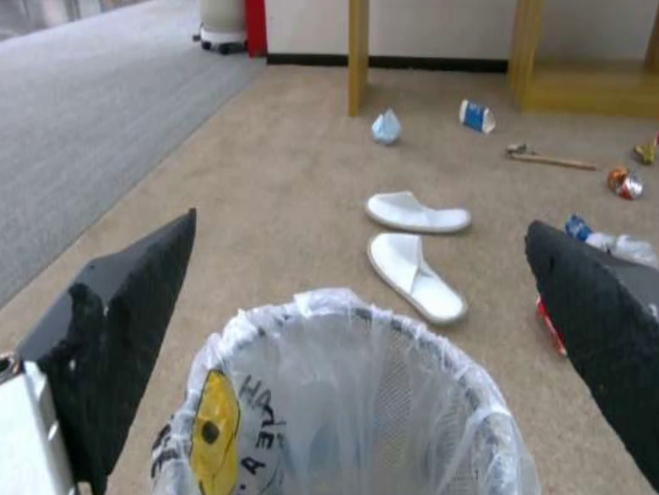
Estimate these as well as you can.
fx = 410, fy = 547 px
Depth to pixel (307, 266), please. A rough figure will do.
=> 3 feet
Let me know the depth of pixel (424, 371). A rough figure will do.
=> 1 foot
Looking at this photo, what's the depth of pixel (589, 96)? A rough figure will do.
=> 5 feet
Is the bin near (349, 401) less than 0.8 feet away from where the picture was taken? (yes/no)
=> no
I want the one farther from the camera, pixel (378, 33) or pixel (651, 177).
=> pixel (378, 33)
Please compute the straight-line distance between the bin near (349, 401) and pixel (651, 177). A rough figure will do.
=> 4 feet
Next, the distance between pixel (279, 27) and pixel (462, 63). A rough figure will do.
=> 3 feet
I want to know how far pixel (279, 27) is from the camera. A rough figure will do.
=> 7 feet
